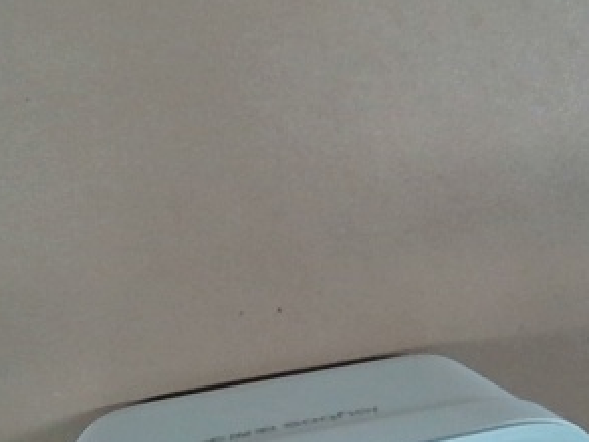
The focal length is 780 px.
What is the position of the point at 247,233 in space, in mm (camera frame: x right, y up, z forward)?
(-16, -5, 282)

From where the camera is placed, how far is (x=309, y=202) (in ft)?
0.931

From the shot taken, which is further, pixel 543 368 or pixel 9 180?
pixel 543 368

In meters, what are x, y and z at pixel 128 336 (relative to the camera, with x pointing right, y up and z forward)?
(-0.058, -0.041, 0.279)

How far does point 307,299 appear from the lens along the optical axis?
0.934 ft

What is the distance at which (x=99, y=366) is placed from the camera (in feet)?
0.912

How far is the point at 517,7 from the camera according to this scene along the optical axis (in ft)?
0.951

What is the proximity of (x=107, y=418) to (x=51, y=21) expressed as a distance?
133mm

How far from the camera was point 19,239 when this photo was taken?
0.274m

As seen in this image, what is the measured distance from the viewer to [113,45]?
276 mm

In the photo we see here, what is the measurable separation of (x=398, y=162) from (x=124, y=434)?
5.27 inches

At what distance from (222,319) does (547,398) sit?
0.427 ft

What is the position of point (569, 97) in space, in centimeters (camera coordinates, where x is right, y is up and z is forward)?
(10.5, 4.7, 29.3)

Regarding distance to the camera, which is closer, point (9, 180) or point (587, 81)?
point (9, 180)

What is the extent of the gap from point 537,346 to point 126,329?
0.154m

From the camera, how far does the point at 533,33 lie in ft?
0.955

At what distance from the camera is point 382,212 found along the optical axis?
0.940 feet

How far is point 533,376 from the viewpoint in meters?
0.294

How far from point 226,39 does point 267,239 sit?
70 mm

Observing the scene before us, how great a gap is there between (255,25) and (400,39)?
52 mm
